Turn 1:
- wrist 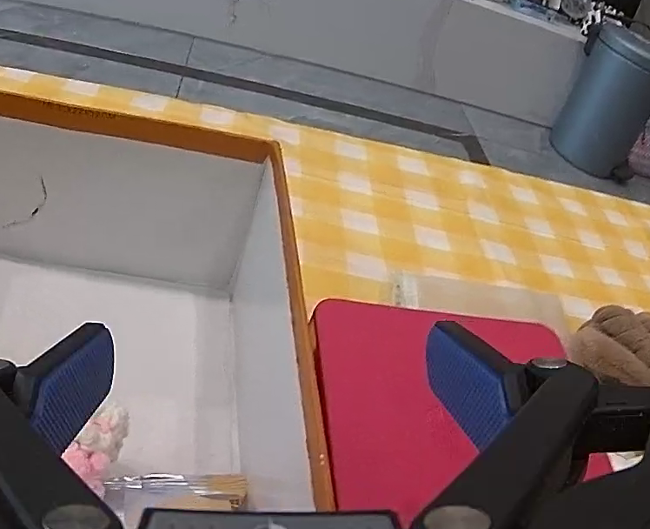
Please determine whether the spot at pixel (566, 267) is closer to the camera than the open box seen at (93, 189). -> No.
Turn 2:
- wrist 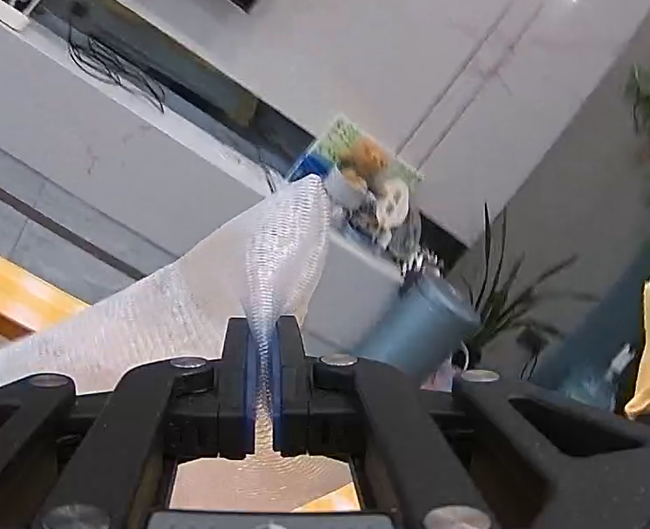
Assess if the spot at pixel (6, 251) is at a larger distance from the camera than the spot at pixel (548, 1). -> No.
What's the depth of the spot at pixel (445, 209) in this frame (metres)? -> 2.236 metres.
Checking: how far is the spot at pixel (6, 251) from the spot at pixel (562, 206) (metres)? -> 1.918 metres.
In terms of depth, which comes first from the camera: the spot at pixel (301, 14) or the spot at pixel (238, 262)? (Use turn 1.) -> The spot at pixel (238, 262).
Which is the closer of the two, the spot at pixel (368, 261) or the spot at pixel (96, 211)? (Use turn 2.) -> The spot at pixel (96, 211).
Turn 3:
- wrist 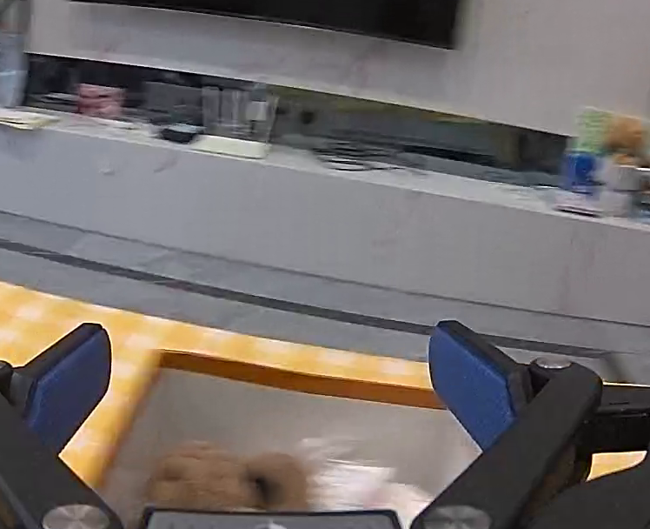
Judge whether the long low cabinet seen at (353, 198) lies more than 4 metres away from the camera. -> No.
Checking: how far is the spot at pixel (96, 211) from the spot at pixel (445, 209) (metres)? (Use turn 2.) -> 1.179 metres.
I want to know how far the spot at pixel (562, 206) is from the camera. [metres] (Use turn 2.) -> 2.338 metres.
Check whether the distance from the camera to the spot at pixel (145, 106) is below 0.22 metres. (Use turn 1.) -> No.
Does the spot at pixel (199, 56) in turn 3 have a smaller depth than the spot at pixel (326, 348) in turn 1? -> No.
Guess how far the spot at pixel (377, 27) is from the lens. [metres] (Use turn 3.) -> 1.693 metres.
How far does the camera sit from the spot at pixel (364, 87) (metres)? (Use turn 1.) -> 1.687 metres.
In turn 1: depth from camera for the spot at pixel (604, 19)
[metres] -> 1.721 metres.
